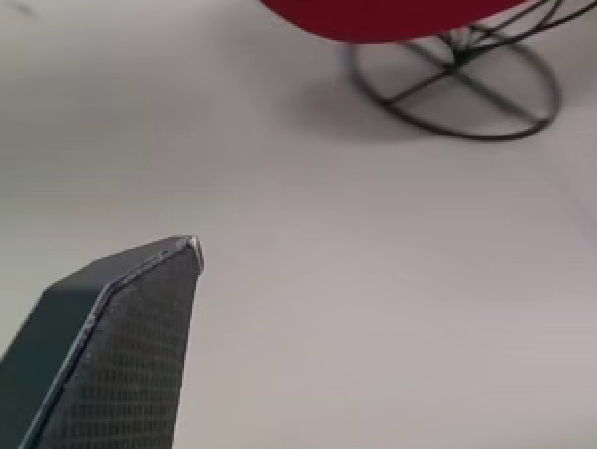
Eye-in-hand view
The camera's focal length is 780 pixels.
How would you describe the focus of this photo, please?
Soft and somewhat blurry.
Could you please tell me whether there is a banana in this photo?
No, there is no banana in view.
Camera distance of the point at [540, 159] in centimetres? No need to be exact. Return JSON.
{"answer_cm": 39}
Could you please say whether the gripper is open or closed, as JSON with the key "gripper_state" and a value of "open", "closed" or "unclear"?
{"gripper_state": "unclear"}
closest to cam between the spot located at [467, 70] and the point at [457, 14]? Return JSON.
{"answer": "point at [457, 14]"}
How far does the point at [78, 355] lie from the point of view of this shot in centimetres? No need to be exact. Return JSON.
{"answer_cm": 7}
